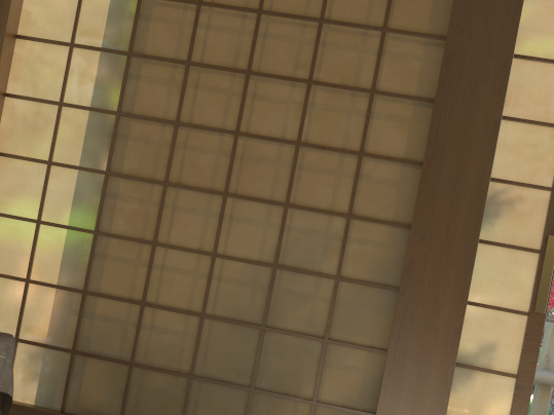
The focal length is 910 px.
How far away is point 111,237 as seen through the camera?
3773mm

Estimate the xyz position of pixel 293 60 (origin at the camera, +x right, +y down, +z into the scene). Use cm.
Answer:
(7, -59, 369)

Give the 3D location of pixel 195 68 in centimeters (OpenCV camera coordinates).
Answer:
(-33, -57, 377)

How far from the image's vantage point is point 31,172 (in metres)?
3.86

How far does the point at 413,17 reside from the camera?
3615 millimetres

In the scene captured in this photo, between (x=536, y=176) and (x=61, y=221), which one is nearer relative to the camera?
(x=536, y=176)

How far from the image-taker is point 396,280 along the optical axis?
11.6 ft

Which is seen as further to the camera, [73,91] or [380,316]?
[73,91]

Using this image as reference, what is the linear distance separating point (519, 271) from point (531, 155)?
46cm

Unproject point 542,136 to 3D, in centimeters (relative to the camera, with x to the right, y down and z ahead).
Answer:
(105, -28, 359)

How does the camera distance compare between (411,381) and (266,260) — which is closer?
(411,381)

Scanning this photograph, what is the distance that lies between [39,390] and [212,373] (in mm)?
740

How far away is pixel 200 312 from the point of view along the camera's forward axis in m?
3.68

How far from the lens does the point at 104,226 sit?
3.79 meters

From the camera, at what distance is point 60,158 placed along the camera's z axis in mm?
3846

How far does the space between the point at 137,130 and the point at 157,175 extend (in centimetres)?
20

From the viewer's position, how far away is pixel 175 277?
371 cm

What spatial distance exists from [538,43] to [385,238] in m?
0.99

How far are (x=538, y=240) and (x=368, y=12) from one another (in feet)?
3.69

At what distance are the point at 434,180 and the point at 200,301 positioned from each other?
1.05 m

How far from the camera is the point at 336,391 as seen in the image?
139 inches
